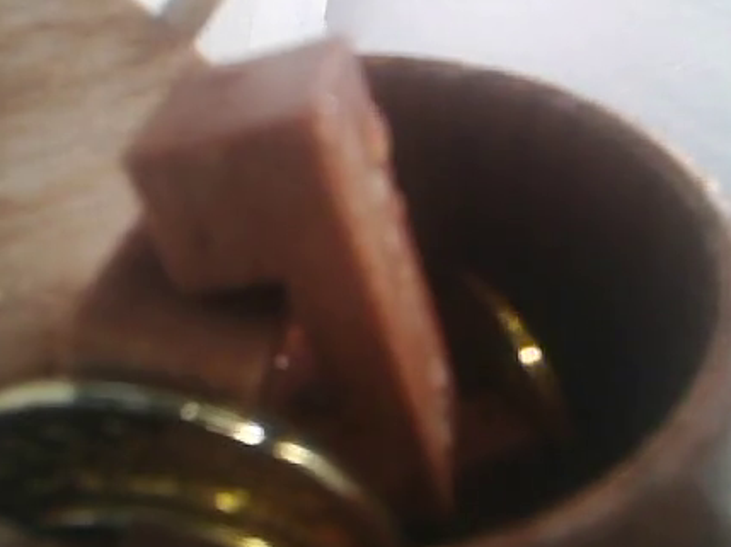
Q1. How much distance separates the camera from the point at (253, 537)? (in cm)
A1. About 7.3 centimetres.

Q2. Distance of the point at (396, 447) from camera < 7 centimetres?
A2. Nope.

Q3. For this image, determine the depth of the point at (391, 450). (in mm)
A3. About 85 millimetres.

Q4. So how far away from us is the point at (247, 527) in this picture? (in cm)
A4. About 7.3 centimetres.

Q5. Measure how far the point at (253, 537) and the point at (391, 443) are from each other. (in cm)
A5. About 1.8 centimetres.

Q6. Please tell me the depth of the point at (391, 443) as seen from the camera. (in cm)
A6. About 8.5 centimetres.

